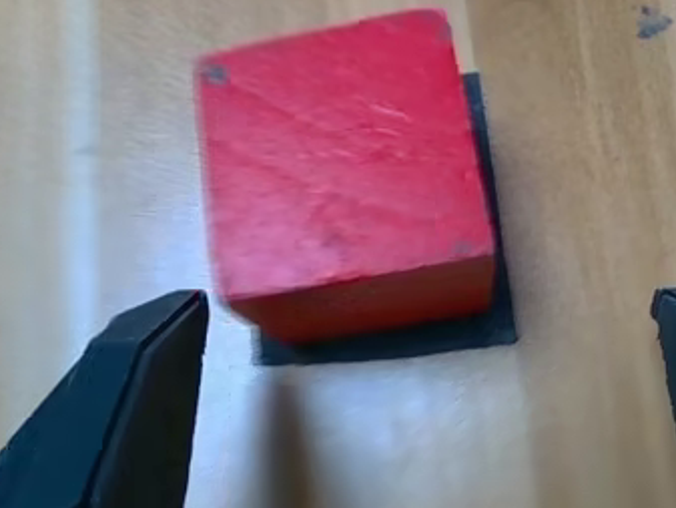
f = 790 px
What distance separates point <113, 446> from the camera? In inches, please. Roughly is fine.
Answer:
3
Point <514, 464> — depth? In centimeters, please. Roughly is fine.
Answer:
14
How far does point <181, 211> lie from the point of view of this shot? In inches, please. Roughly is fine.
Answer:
6
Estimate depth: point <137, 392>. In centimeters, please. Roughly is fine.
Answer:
9
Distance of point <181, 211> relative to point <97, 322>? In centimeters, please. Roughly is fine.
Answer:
3
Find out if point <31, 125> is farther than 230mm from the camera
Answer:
no
